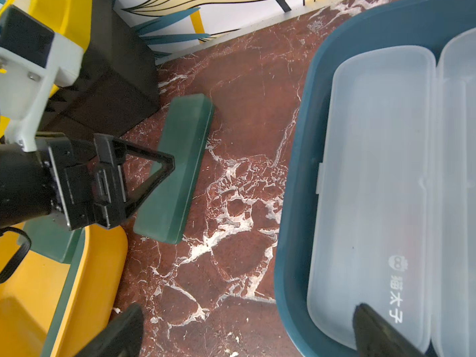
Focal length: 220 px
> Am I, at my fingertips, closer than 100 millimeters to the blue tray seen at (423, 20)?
No.
